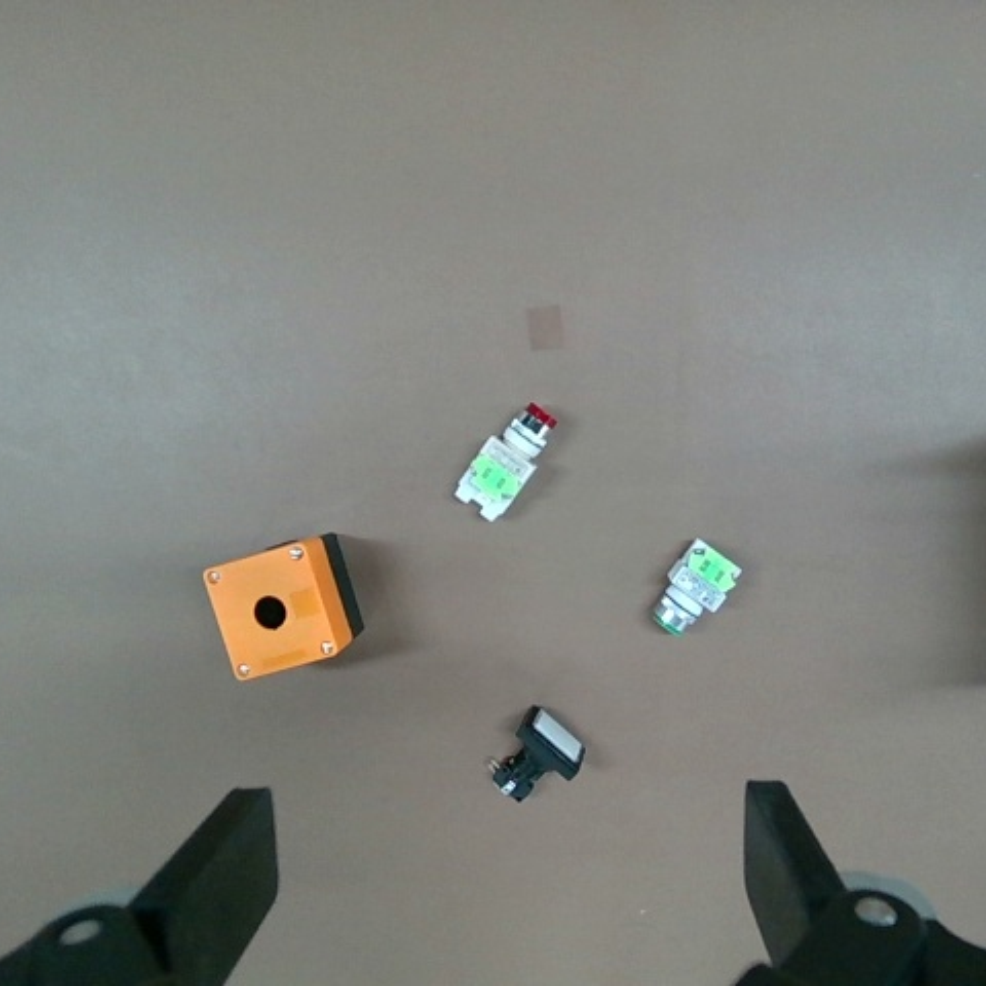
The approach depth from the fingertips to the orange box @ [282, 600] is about 33.6 cm.
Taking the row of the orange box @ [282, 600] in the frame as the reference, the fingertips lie below it.
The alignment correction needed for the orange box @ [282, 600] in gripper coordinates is 16.9 cm to the left and 3.0 cm down.
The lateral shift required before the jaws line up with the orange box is 16.9 cm to the left.
